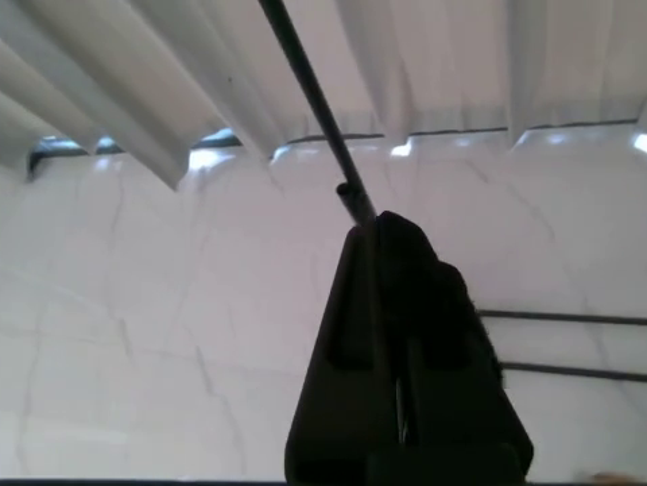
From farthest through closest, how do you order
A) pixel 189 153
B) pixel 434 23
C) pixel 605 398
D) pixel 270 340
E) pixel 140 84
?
1. pixel 189 153
2. pixel 140 84
3. pixel 270 340
4. pixel 434 23
5. pixel 605 398

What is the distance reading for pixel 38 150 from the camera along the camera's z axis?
2390 mm

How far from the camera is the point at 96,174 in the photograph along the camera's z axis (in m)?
2.172

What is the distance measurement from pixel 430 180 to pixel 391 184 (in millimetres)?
140

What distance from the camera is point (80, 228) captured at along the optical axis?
2.025m

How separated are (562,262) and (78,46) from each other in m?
1.680

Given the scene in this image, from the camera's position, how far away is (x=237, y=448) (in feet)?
4.219

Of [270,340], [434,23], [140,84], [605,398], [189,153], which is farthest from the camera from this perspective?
[189,153]

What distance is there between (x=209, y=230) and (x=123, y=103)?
557 mm

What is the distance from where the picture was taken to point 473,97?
144.2 centimetres

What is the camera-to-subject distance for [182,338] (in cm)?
154.9

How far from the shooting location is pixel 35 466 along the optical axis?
1.488 meters

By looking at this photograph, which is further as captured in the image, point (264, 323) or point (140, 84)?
point (140, 84)

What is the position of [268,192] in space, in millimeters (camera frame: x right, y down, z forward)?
(-213, -199, 1741)

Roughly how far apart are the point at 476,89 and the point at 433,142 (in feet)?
0.796

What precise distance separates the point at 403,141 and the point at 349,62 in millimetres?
358

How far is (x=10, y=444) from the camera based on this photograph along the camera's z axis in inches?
61.74

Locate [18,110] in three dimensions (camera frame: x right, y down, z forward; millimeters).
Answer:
(-1456, -635, 2132)

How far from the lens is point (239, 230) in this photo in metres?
1.697

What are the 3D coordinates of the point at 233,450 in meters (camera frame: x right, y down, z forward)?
(-0.262, 0.612, 1.288)

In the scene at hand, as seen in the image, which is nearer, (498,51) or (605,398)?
(605,398)

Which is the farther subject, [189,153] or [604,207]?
[189,153]

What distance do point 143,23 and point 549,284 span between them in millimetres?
1386
